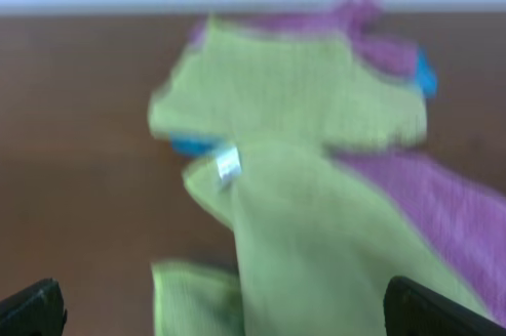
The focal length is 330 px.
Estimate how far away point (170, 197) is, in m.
0.284
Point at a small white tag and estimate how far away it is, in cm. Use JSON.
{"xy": [229, 168], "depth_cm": 27.0}
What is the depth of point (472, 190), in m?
0.264
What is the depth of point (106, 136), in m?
0.333
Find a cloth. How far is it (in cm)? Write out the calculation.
Location: (286, 88)
Edges: (172, 79), (420, 93)
Size in pixels = sqrt((420 - 172)^2 + (93 - 79)^2) = 248 px
Real size ≈ 24.1 cm
Distance = focal length * real size / size in pixels = 330 * 24.1 / 248 = 32.1 cm
